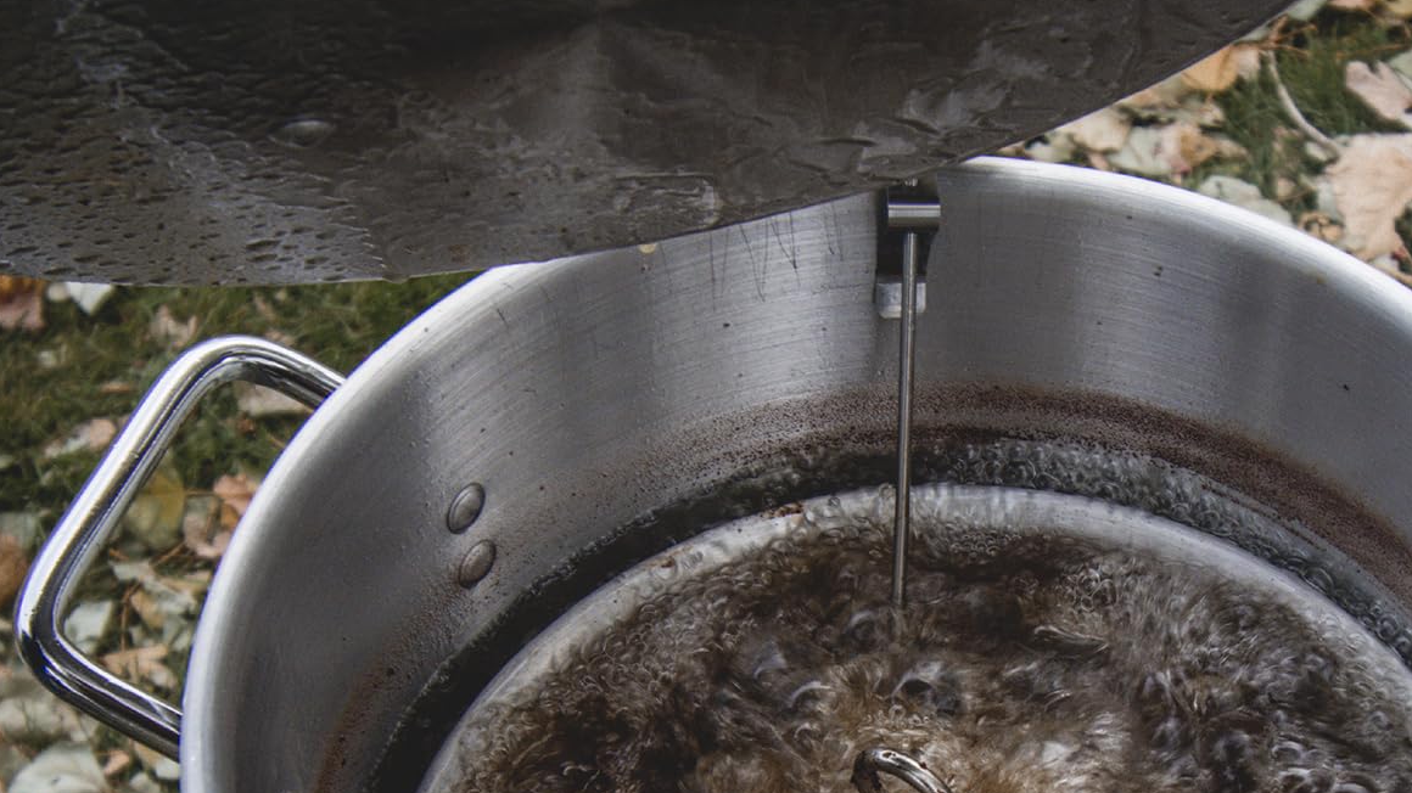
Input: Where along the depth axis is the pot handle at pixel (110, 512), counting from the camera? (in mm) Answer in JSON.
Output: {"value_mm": 659}
